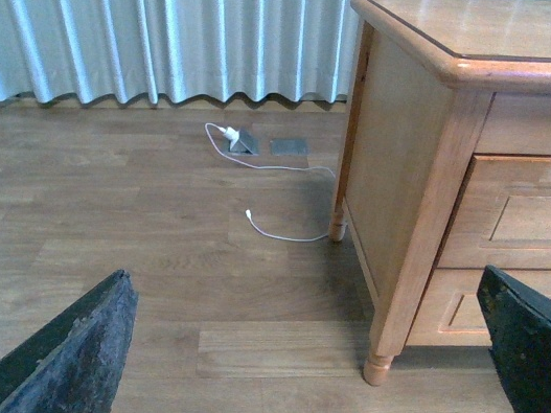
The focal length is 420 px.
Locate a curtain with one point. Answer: (137, 20)
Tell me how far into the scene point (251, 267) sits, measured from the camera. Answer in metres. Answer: I'd say 0.895 metres.
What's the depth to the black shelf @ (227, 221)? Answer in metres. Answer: I can't answer that: there isn't a black shelf in the photo.
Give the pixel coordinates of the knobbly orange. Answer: I don't see any knobbly orange in this image.
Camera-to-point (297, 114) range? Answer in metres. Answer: Somewhere near 1.624 metres.
